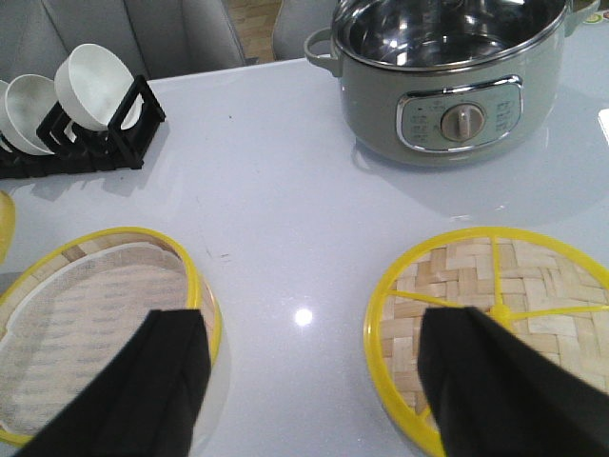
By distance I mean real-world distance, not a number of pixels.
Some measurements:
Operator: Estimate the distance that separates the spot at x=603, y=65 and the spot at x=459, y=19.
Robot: Roughly 20.5 cm
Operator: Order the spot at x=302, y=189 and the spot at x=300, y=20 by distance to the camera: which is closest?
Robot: The spot at x=302, y=189
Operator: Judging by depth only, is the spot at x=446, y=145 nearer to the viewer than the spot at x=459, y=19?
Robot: Yep
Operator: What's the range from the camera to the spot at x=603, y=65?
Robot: Roughly 60.3 cm
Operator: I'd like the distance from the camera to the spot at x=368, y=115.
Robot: Roughly 51.4 cm
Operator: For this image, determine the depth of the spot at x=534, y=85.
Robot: Roughly 46.1 cm
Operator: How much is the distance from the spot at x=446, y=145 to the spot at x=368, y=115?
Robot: Roughly 9.0 cm
